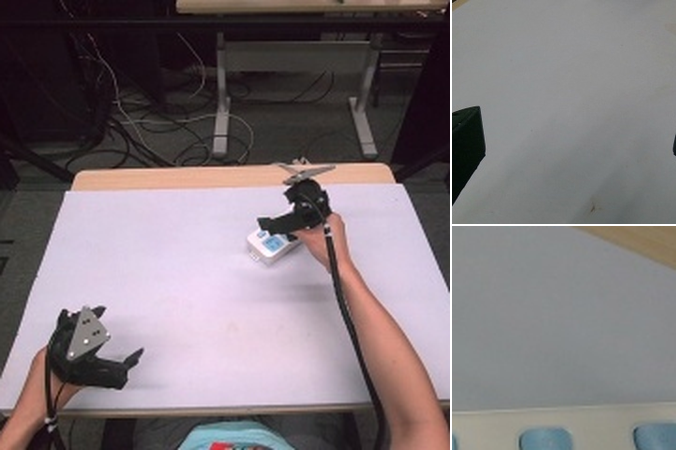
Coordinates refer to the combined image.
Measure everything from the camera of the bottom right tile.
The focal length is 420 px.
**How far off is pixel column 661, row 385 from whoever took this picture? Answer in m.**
0.212 meters

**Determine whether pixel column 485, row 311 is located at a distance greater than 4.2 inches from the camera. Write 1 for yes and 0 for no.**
1

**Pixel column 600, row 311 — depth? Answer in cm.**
23.5 centimeters

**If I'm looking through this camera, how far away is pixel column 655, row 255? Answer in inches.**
11.5 inches

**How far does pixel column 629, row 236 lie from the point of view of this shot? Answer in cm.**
30.1 centimeters

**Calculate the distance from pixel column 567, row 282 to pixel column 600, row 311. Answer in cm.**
2.5 centimeters

